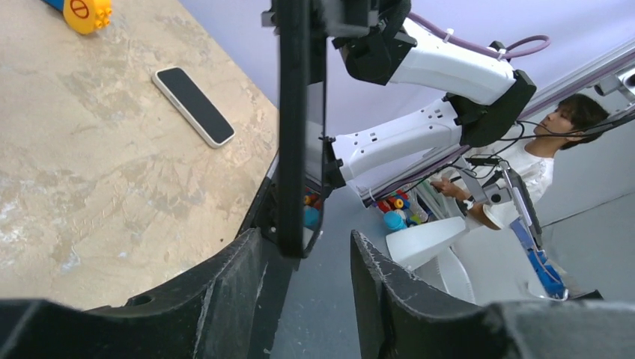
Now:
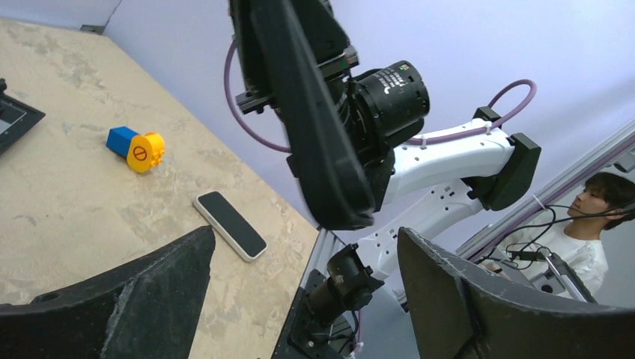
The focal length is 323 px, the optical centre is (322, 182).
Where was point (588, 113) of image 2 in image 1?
[590, 25]
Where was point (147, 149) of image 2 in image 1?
[89, 4]
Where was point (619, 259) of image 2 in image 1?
[562, 176]
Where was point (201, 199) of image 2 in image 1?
[160, 75]
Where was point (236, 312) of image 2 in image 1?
[200, 196]
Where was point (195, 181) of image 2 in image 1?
[154, 53]
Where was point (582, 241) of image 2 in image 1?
[537, 157]
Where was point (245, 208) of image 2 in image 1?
[212, 90]
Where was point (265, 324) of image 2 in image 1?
[229, 209]
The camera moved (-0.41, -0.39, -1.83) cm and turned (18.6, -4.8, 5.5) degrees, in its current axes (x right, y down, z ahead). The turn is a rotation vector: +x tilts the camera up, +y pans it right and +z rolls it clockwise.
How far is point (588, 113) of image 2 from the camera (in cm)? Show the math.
Match in image 1: (590, 25)
Lens distortion: small
With the camera's turn undone = (590, 25) rotated by (-18.6, 4.8, -5.5) degrees = (594, 110)
Shift in x = 594 - 588 = 6 px, too small to triangulate
Depth by eye ≈ 68.0 cm
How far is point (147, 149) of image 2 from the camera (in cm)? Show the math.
Match in image 1: (89, 4)
Lens distortion: small
With the camera's turn undone = (89, 4) rotated by (-18.6, 4.8, -5.5) degrees = (139, 147)
Shift in x = 139 - 147 = -8 px, too small to triangulate
Depth by eye ≈ 50.1 cm
